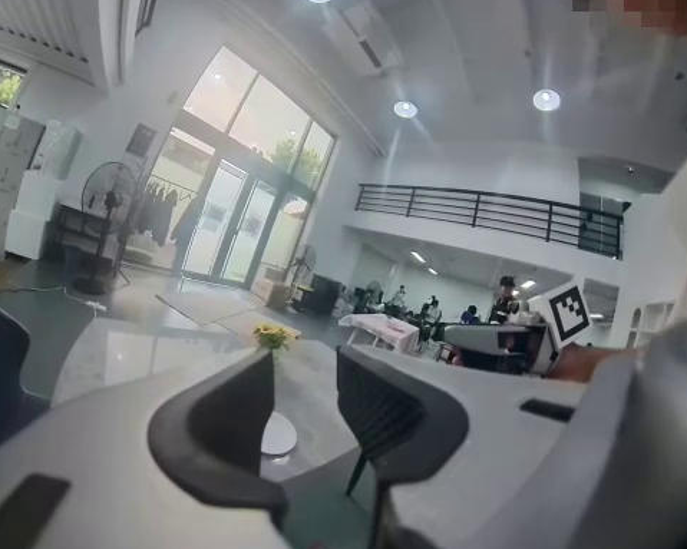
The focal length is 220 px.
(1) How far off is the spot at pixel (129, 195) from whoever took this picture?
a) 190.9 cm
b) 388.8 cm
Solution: a
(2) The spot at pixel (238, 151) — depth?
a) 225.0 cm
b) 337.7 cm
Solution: b
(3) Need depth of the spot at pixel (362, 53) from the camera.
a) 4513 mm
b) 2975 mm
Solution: b
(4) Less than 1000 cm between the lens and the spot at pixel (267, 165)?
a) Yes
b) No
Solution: a
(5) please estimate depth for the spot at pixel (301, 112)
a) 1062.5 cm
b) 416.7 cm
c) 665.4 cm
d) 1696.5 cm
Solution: b
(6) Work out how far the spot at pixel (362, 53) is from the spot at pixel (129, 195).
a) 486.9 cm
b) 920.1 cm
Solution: a
